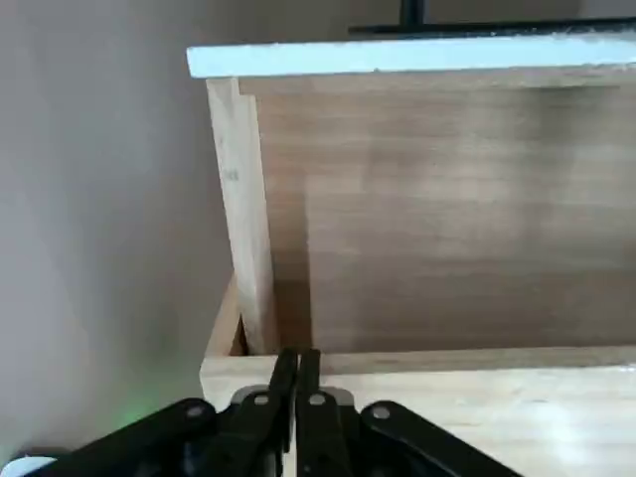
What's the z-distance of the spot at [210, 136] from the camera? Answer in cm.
~31.3 cm
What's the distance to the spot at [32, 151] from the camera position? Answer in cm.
~31.9 cm
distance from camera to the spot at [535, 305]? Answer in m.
~0.232 m
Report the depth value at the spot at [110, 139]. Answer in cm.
~31.4 cm
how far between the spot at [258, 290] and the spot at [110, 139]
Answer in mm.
~221 mm
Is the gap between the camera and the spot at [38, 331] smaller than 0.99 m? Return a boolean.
true
